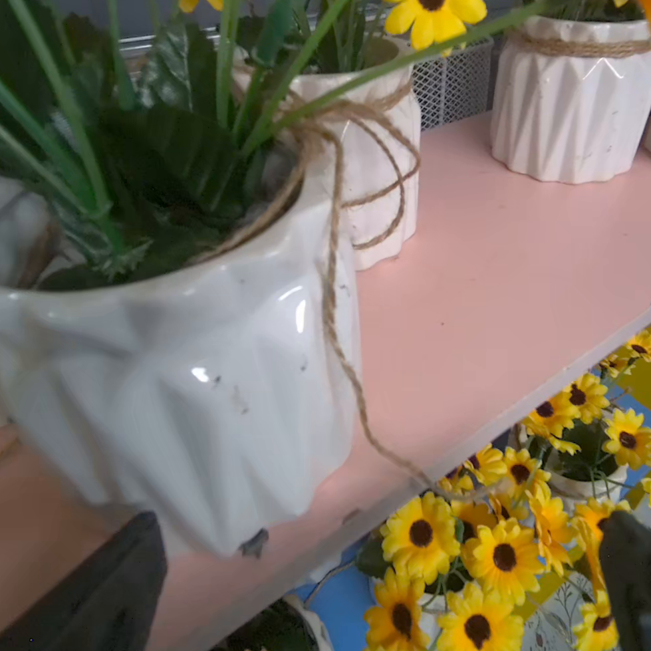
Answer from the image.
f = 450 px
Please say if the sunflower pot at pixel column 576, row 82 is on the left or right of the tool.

right

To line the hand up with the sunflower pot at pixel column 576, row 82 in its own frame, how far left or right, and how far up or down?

right 103 mm, then up 69 mm

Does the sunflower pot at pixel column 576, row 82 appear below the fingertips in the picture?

no

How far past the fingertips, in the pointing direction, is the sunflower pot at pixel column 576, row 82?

approx. 189 mm

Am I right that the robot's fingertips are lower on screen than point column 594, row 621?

no

